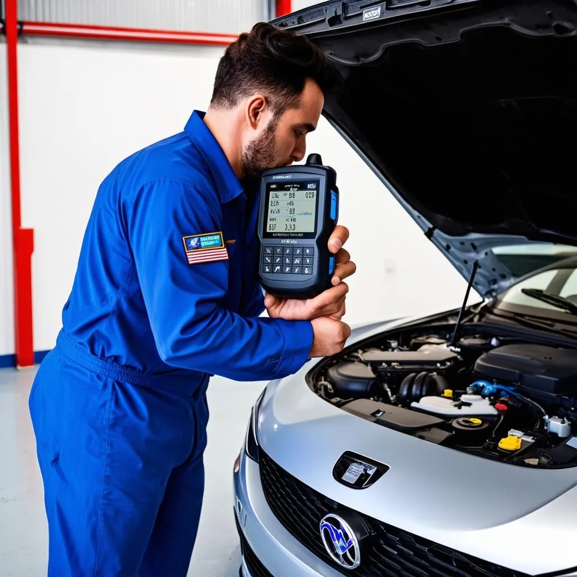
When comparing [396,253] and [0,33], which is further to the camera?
[396,253]

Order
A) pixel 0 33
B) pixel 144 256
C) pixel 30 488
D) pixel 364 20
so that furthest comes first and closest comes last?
1. pixel 0 33
2. pixel 30 488
3. pixel 364 20
4. pixel 144 256

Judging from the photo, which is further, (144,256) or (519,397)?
(519,397)

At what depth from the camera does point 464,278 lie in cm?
239

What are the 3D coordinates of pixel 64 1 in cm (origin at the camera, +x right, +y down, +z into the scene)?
(-157, -201, 432)

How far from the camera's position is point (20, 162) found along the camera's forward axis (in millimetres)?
4191

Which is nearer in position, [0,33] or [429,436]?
[429,436]

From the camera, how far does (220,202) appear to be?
1.23 metres

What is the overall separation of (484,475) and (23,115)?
3.96 metres

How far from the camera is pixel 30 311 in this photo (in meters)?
4.27

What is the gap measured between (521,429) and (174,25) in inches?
162

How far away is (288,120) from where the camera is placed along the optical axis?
117cm

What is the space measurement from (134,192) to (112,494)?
615 mm

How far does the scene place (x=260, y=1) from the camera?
196 inches

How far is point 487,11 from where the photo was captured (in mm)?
1201

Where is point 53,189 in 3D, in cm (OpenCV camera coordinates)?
(-164, -69, 431)

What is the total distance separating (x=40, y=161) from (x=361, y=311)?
286 centimetres

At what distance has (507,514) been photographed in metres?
1.12

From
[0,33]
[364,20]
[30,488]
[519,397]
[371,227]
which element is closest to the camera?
[364,20]

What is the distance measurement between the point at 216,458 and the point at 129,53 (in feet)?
9.89

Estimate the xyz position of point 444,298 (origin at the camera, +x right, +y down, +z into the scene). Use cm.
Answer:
(147, 10, 580)

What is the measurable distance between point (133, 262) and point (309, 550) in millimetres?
716

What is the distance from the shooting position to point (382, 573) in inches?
47.2
